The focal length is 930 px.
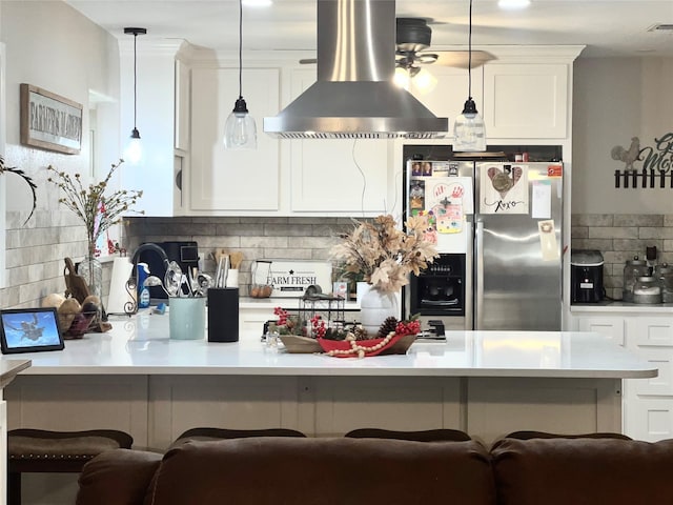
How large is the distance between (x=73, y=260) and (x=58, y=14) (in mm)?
1257

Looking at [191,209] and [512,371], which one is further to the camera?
[191,209]

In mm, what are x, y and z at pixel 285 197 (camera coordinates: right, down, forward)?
(-316, -342, 5785)

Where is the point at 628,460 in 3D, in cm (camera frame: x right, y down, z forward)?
(65, 46, 207)

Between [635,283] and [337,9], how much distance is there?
2751mm

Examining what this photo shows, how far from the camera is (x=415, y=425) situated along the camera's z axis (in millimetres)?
3363

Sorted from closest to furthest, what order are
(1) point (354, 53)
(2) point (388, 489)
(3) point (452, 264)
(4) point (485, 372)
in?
(2) point (388, 489) → (4) point (485, 372) → (1) point (354, 53) → (3) point (452, 264)

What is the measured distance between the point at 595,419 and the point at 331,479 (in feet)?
5.39

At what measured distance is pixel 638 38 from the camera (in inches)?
211

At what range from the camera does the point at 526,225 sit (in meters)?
5.43

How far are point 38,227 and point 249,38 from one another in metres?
1.73

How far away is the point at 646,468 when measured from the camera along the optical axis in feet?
6.73

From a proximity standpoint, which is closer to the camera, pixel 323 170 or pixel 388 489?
pixel 388 489

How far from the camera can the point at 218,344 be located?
367 cm

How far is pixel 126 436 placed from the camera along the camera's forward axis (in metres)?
3.21

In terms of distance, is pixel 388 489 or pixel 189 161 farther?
pixel 189 161

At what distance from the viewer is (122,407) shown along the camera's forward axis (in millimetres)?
3336

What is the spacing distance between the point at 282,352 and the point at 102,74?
272 cm

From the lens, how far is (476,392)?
3.34m

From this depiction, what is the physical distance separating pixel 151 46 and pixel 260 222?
1346mm

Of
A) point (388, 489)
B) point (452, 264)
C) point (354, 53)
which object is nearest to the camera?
point (388, 489)

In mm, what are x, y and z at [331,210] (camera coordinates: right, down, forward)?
(-29, -257, 5770)

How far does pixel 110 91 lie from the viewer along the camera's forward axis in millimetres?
5621
